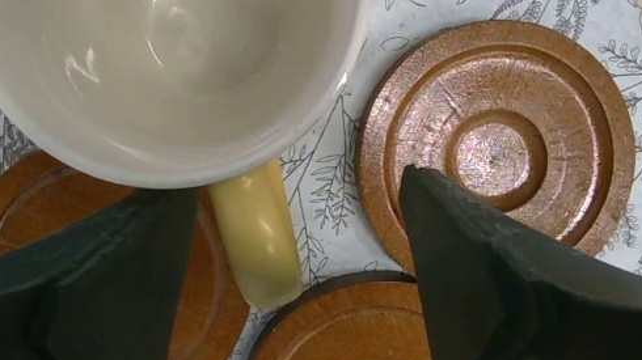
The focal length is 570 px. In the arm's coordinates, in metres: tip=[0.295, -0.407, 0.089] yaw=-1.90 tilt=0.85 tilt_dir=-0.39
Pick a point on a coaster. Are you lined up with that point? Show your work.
Coaster: at (1, 208)
Where the gripper would land if lowered vertically: (288, 152)
Error right in the picture ≈ -0.105 m
Error up in the picture ≈ -0.019 m
Picture right, in the arm's axes = (cos(yaw), sin(yaw)) = (cos(-1.90), sin(-1.90)) = (-0.323, -0.946)
Picture up, in the arm's axes = (-sin(yaw), cos(yaw)) = (0.946, -0.323)
Move = error right × picture right + error up × picture up = -0.105 × (-0.323, -0.946) + (-0.019) × (0.946, -0.323) = (0.016, 0.105) m
Target = tip + move = (0.295, -0.407) + (0.016, 0.105) = (0.311, -0.302) m
Length of the move = √(0.016² + 0.105²) = 0.106 m
Lined up (within 0.02 m)? 0.106 ≥ 0.02, so no
